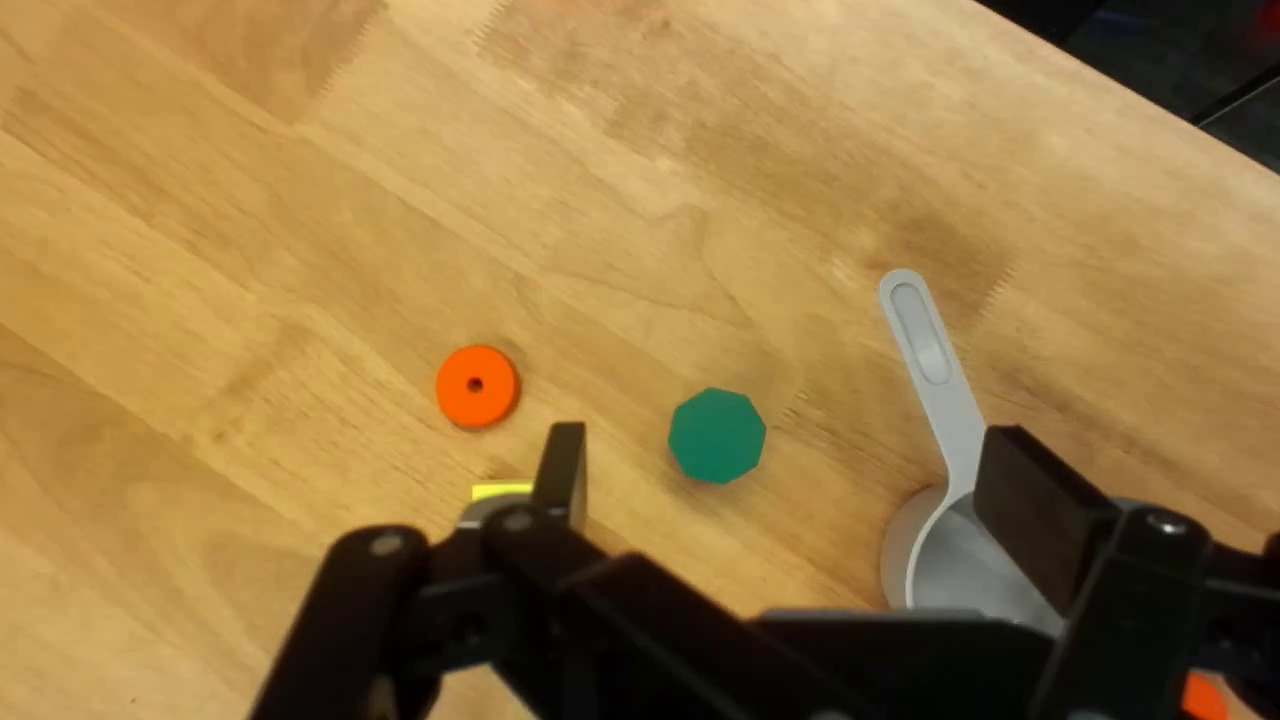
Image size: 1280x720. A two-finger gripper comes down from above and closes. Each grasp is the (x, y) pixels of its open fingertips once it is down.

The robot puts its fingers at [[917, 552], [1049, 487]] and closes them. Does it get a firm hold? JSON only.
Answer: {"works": false, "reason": "misses"}

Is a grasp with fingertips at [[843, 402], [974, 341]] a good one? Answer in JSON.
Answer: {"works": true}

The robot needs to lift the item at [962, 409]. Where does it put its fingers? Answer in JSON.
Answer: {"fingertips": [[835, 389], [977, 340]]}

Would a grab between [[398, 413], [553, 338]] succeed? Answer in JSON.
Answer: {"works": true}

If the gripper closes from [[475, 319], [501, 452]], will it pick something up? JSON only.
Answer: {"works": true}

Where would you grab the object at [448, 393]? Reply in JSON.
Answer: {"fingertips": [[464, 447], [496, 325]]}

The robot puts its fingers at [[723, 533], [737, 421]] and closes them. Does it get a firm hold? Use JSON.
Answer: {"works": false, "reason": "finger_hits_object"}

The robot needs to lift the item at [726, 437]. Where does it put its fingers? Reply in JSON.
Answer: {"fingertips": [[706, 501], [716, 368]]}

